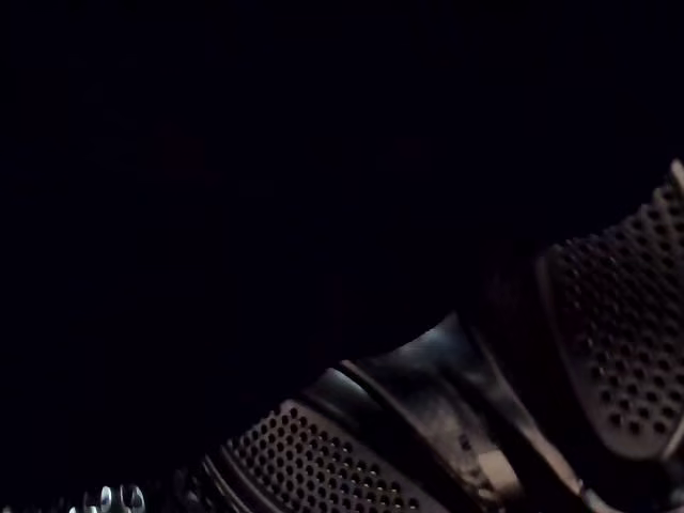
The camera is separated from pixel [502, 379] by 189 mm.
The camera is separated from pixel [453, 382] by 195 mm.
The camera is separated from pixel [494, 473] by 170 mm.
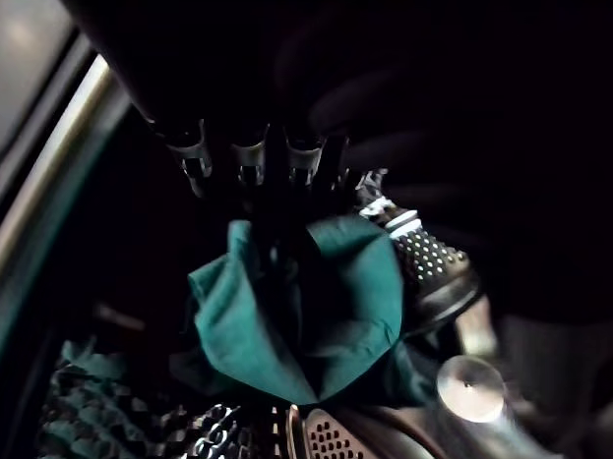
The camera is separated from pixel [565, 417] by 102 mm.
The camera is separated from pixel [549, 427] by 113 mm.
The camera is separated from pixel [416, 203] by 64 mm.
